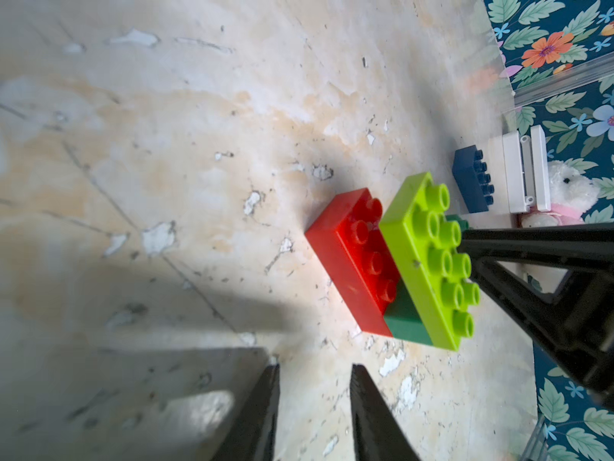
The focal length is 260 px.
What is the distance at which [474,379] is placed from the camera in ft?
0.813

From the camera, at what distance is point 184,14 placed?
8.8cm

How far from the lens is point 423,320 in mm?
98

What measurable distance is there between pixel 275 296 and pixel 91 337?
0.179ft

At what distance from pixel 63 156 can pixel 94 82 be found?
21mm

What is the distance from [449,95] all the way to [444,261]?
253mm

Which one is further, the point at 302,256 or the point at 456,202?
the point at 456,202

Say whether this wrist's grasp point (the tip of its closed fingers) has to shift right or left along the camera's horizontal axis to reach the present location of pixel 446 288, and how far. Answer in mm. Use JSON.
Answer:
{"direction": "right", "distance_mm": 47}

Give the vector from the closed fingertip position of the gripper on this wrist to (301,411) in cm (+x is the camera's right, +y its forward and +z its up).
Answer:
(-0.6, 1.0, -1.8)

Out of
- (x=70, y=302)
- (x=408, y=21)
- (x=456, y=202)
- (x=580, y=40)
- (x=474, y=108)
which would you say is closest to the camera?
(x=70, y=302)

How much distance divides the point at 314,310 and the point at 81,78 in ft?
0.341

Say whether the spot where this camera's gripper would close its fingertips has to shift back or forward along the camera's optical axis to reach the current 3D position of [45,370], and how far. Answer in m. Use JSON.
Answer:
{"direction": "back", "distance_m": 0.035}

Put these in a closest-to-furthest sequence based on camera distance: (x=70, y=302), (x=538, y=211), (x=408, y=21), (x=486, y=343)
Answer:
(x=70, y=302) < (x=408, y=21) < (x=486, y=343) < (x=538, y=211)

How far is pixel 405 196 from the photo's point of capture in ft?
0.296

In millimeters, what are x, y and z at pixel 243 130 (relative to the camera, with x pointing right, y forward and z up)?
(-24, 99, 36)

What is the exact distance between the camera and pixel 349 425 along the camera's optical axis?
12.3 centimetres

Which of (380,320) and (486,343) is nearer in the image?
(380,320)

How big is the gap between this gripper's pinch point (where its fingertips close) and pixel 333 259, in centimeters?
4.4

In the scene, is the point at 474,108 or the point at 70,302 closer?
the point at 70,302

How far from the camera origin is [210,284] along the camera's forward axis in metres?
0.086

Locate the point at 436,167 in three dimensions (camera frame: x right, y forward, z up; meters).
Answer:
(0.116, 0.226, 0.053)

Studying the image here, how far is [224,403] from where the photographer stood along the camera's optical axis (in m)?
0.085

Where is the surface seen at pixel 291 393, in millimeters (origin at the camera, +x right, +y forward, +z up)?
(-6, 103, -61)

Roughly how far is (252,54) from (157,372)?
11.0 cm

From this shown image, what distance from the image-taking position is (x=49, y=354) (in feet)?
0.199

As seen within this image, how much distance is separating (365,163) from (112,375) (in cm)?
13.9

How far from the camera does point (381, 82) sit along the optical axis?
0.172 m
